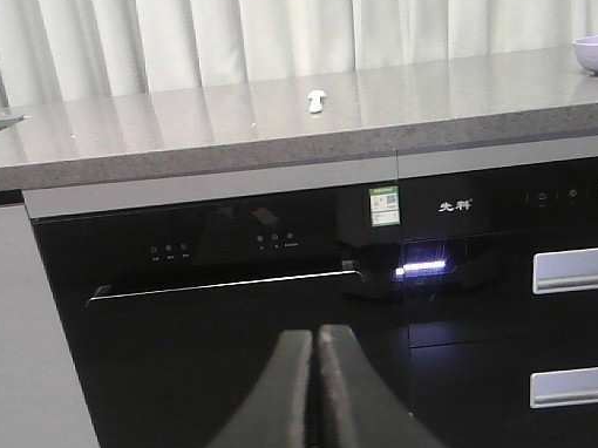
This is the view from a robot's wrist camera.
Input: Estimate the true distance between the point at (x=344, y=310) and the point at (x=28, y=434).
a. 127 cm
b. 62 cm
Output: b
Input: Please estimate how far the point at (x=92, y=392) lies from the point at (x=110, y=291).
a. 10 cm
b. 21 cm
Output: b
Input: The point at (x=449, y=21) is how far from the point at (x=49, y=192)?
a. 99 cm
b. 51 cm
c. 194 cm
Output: a
